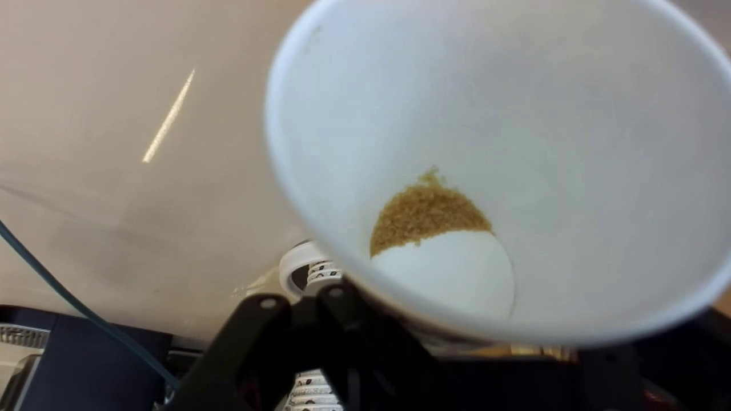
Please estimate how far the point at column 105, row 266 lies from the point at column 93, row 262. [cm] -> about 1.9cm
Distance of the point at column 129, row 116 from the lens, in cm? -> about 36.9cm
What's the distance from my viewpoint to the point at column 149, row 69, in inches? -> about 12.7in
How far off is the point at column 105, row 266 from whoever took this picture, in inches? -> about 27.0in
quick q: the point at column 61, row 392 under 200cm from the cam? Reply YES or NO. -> YES
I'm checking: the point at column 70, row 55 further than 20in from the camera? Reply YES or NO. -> NO
